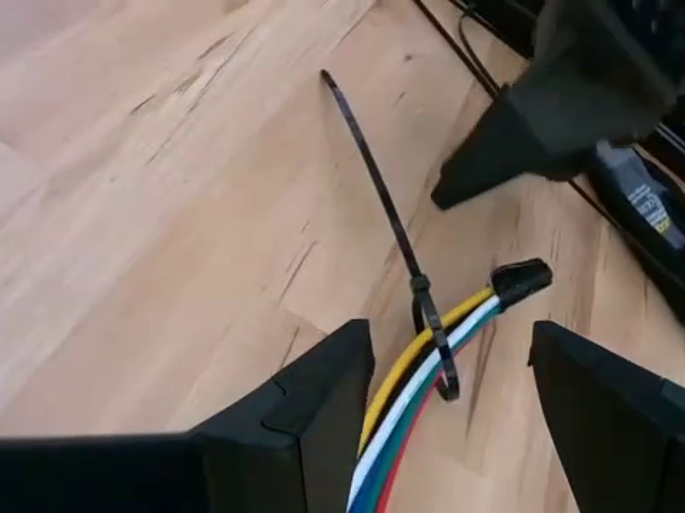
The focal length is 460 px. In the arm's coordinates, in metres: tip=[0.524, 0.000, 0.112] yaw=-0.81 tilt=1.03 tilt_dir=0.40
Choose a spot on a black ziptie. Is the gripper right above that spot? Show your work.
Black ziptie: pixel (441, 348)
Going straight down, the gripper lands at: (311, 430)
Gap right in the image: about 0.049 m
Gap up in the image: about 0.037 m
Image right, in the arm's axes = (cos(yaw), sin(yaw)) = (cos(-0.81), sin(-0.81)) = (0.689, -0.724)
Image up, in the arm's axes = (-sin(yaw), cos(yaw)) = (0.724, 0.689)
Move = gap right * image right + gap up * image up = 0.049 * (0.689, -0.724) + 0.037 * (0.724, 0.689) = (0.061, -0.010) m
Goal = tip + move = (0.524, 0.000) + (0.061, -0.010) = (0.585, -0.010) m
Distance to move = sqrt(0.061^2 + (-0.010)^2) = 0.062 m
Lined up (within 0.02 m)? 0.062 >= 0.02, so no
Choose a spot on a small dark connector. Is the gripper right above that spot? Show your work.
Small dark connector: pixel (524, 278)
Going straight down, the gripper lands at: (311, 430)
Gap right in the image: about 0.095 m
Gap up in the image: about 0.081 m
Image right, in the arm's axes = (cos(yaw), sin(yaw)) = (cos(-0.81), sin(-0.81)) = (0.689, -0.724)
Image up, in the arm's axes = (-sin(yaw), cos(yaw)) = (0.724, 0.689)
Move = gap right * image right + gap up * image up = 0.095 * (0.689, -0.724) + 0.081 * (0.724, 0.689) = (0.124, -0.013) m
Goal = tip + move = (0.524, 0.000) + (0.124, -0.013) = (0.648, -0.013) m
Distance to move = sqrt(0.124^2 + (-0.013)^2) = 0.125 m
Lined up (within 0.02 m)? 0.125 >= 0.02, so no
